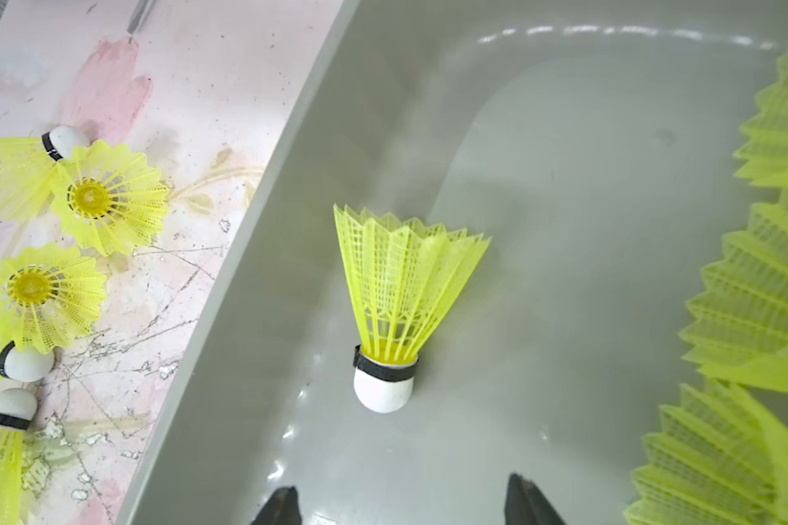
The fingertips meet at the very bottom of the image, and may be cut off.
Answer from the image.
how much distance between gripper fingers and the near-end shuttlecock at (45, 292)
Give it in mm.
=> Roughly 337 millimetres.
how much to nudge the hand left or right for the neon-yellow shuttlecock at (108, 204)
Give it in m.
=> I'd say 0.196 metres to the left.
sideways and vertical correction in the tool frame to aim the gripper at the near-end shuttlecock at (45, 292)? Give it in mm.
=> It's 260 millimetres to the left and 68 millimetres down in the gripper's frame.
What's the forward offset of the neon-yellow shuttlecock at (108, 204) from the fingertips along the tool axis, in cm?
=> 20.8 centimetres forward.
